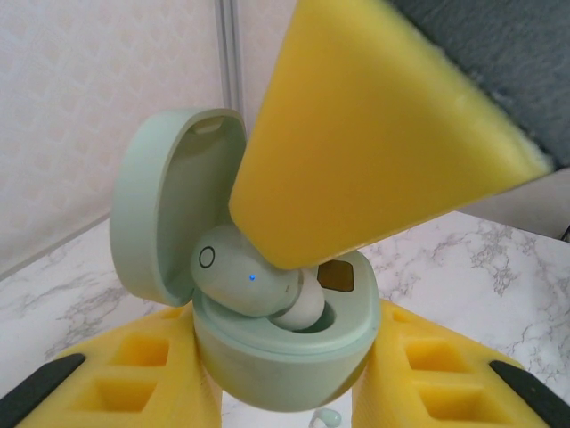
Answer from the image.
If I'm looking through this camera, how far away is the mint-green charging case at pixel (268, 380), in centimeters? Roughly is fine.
Approximately 6cm.
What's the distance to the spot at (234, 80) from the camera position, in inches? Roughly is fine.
About 32in from the camera.
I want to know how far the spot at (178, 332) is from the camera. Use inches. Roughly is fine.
Roughly 3in from the viewpoint.
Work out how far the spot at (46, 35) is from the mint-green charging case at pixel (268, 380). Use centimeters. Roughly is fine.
Estimated: 58cm.
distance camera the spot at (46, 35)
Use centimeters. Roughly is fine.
I'd estimate 47cm.
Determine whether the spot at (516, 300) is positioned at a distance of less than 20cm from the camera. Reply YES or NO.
NO
